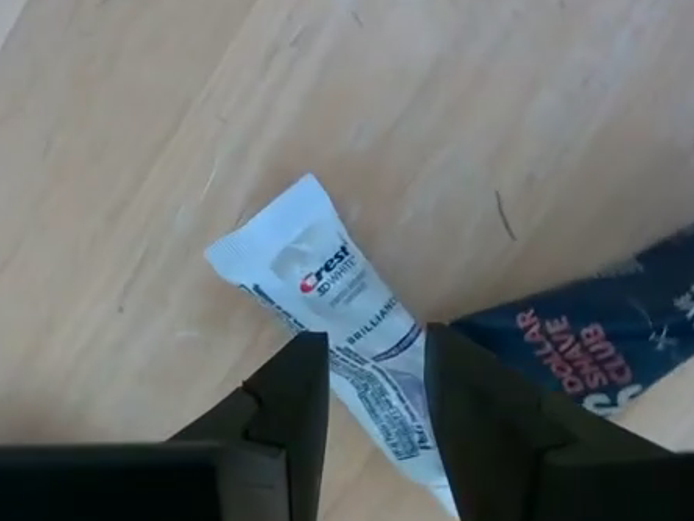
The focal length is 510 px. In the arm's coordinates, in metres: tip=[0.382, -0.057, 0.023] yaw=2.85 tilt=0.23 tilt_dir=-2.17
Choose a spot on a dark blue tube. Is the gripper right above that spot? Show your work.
Dark blue tube: pixel (596, 335)
Going straight down, the gripper lands at: (365, 323)
Gap right in the image ≈ 0.055 m
Gap up in the image ≈ -0.002 m
Image right, in the arm's axes = (cos(yaw), sin(yaw)) = (cos(2.85), sin(2.85)) = (-0.958, 0.287)
Image up, in the arm's axes = (-sin(yaw), cos(yaw)) = (-0.287, -0.958)
Move = gap right * image right + gap up * image up = 0.055 * (-0.958, 0.287) + (-0.002) * (-0.287, -0.958) = (-0.052, 0.018) m
New position = tip + move = (0.382, -0.057) + (-0.052, 0.018) = (0.330, -0.039) m
Distance to move = sqrt((-0.052)^2 + 0.018^2) = 0.055 m
Lined up (within 0.02 m)? 0.055 >= 0.02, so no
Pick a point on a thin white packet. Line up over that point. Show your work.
Thin white packet: pixel (289, 257)
Going straight down, the gripper lands at: (365, 323)
Gap right in the image ≈ -0.018 m
Gap up in the image ≈ 0.016 m
Image right, in the arm's axes = (cos(yaw), sin(yaw)) = (cos(2.85), sin(2.85)) = (-0.958, 0.287)
Image up, in the arm's axes = (-sin(yaw), cos(yaw)) = (-0.287, -0.958)
Move = gap right * image right + gap up * image up = -0.018 * (-0.958, 0.287) + 0.016 * (-0.287, -0.958) = (0.013, -0.020) m
New position = tip + move = (0.382, -0.057) + (0.013, -0.020) = (0.395, -0.077) m
Distance to move = sqrt(0.013^2 + (-0.020)^2) = 0.024 m
Already lined up (within 0.02 m)? 0.024 >= 0.02, so no
